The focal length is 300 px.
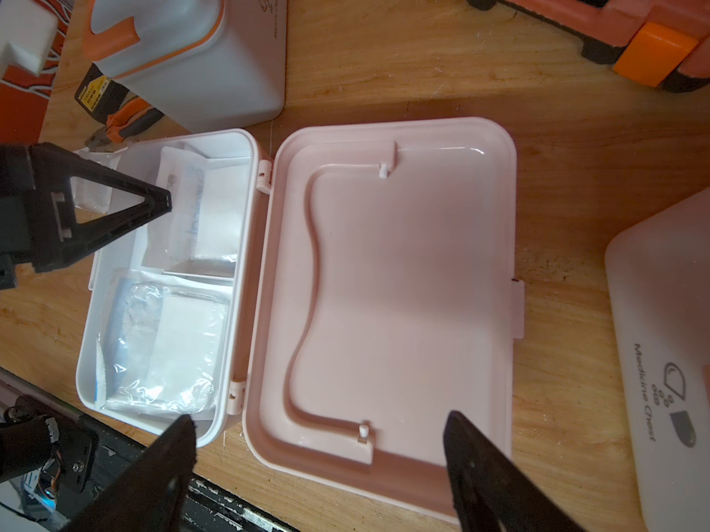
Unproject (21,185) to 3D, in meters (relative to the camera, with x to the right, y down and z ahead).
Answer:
(-0.207, -0.047, 0.161)

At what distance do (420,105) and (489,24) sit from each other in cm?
9.8

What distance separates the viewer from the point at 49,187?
0.17 meters

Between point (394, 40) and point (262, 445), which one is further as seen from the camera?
point (394, 40)

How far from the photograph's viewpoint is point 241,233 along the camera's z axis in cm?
21.3

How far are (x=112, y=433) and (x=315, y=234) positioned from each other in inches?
16.11

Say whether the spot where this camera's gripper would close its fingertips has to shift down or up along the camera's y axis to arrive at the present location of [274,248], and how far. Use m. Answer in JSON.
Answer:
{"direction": "up", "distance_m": 0.062}

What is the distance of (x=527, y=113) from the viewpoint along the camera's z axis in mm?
296

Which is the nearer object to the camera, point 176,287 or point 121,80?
point 176,287

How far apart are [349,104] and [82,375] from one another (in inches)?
14.58

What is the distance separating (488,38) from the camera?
31.6 centimetres

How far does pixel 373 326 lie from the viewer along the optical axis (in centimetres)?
21.3

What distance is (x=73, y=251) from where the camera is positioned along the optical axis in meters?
0.19

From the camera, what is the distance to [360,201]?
0.743ft

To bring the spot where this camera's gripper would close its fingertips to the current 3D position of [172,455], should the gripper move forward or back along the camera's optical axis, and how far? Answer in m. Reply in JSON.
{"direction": "back", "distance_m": 0.019}

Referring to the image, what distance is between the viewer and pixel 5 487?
0.41 m

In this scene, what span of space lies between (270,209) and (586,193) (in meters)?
0.27

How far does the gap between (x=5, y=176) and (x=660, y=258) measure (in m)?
0.39

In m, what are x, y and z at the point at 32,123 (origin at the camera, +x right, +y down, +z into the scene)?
(-0.665, -0.276, 0.536)

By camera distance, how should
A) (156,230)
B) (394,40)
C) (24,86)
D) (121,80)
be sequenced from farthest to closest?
1. (24,86)
2. (394,40)
3. (121,80)
4. (156,230)

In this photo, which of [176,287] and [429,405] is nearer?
[429,405]

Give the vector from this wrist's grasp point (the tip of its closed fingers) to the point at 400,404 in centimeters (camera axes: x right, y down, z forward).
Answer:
(3.9, 3.5, 10.5)

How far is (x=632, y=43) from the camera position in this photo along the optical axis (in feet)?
0.81

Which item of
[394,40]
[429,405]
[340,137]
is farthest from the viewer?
[394,40]

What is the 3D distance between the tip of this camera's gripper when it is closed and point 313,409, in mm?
126

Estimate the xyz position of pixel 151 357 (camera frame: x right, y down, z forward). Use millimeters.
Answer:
(-170, 71, 231)

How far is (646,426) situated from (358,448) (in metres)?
0.19
